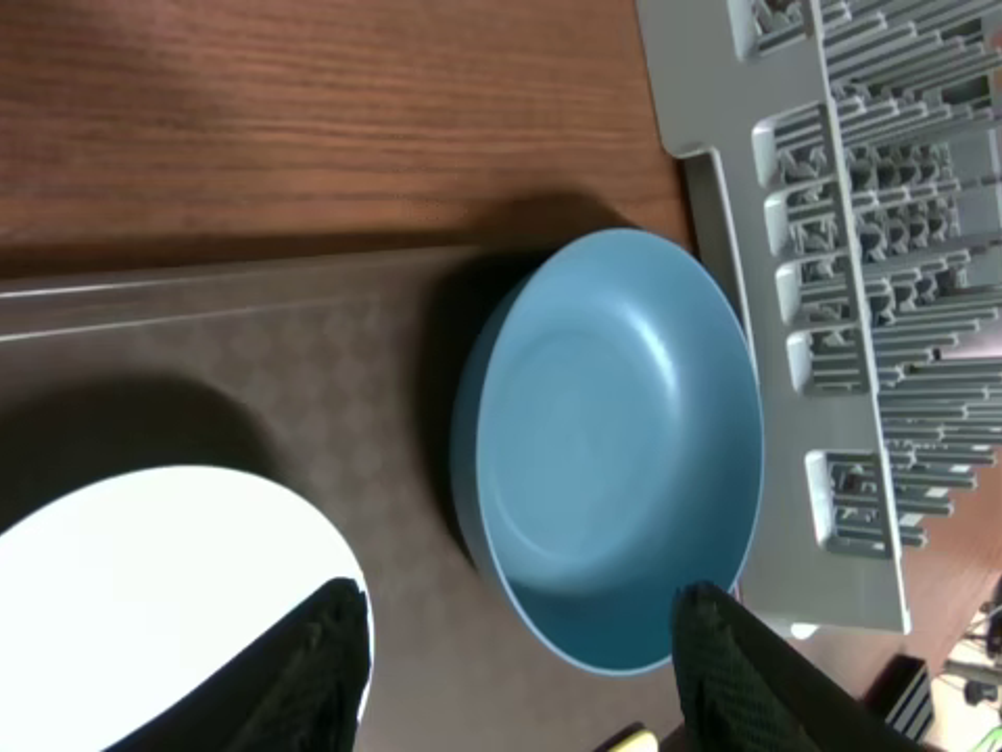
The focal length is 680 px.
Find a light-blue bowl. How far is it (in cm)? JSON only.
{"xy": [608, 427], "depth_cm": 36.8}
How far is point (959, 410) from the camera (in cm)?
47.9
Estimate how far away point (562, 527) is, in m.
0.343
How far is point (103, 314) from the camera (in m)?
0.216
